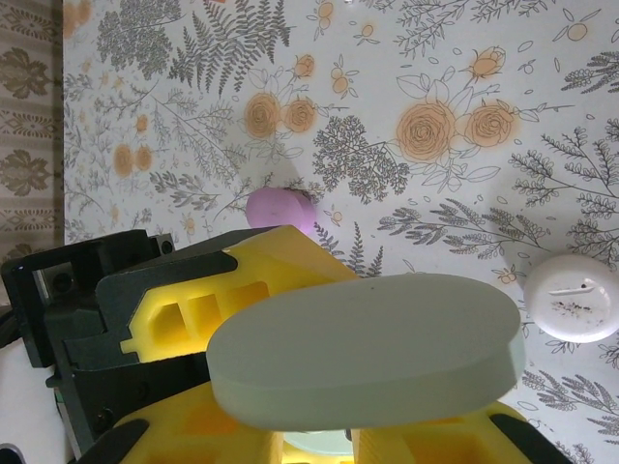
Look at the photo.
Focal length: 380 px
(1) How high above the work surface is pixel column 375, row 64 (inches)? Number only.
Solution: 0.0
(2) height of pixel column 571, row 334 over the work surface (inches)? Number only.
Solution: 0.7
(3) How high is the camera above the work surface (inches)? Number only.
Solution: 10.6
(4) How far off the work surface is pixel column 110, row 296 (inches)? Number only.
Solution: 8.1
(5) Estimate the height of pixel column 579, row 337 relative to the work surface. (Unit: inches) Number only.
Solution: 0.7
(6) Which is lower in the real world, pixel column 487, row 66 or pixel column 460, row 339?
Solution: pixel column 487, row 66
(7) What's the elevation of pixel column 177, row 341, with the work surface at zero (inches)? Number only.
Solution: 7.8
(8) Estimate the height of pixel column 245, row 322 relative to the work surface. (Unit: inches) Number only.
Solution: 8.1
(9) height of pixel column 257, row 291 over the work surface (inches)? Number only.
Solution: 7.2
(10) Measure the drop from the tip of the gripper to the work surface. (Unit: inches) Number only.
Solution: 7.5
